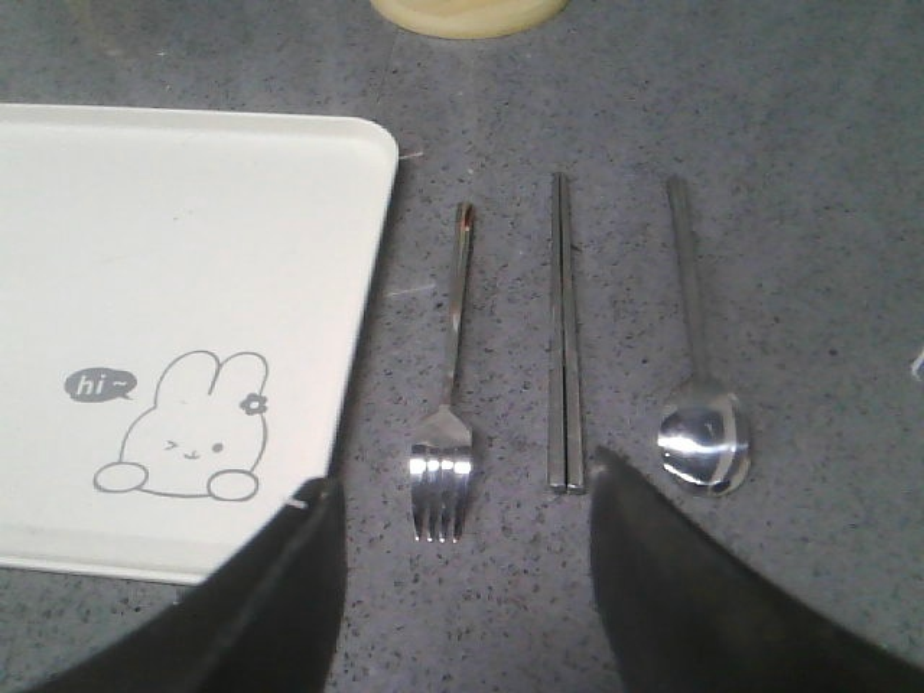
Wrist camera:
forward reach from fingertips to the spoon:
0.163m
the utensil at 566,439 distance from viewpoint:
0.294m
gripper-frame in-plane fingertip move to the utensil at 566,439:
Right by 0.041m / down by 0.075m
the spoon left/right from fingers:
Right by 0.097m
